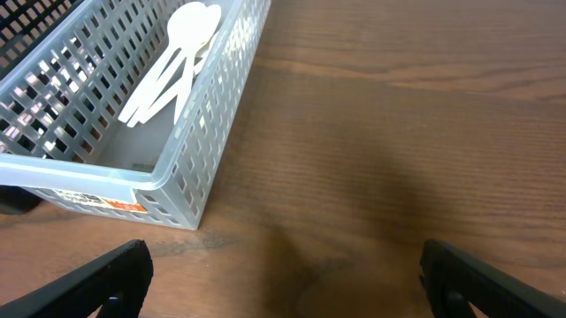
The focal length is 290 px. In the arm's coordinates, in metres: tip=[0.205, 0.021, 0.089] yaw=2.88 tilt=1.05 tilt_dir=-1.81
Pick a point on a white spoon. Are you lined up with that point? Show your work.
White spoon: pixel (179, 21)
Where the gripper would land, going straight down: (284, 308)
Gap right in the picture ≈ -0.115 m
Gap up in the picture ≈ 0.275 m
Picture right, in the arm's axes = (cos(yaw), sin(yaw)) = (cos(2.88), sin(2.88)) = (-0.966, 0.259)
Picture up, in the arm's axes = (-sin(yaw), cos(yaw)) = (-0.259, -0.966)
Move = gap right * picture right + gap up * picture up = -0.115 * (-0.966, 0.259) + 0.275 * (-0.259, -0.966) = (0.040, -0.295) m
New position = tip + move = (0.205, 0.021) + (0.040, -0.295) = (0.245, -0.274) m
Distance to move = sqrt(0.040^2 + (-0.295)^2) = 0.298 m
Lined up (within 0.02 m)? 0.298 >= 0.02, so no
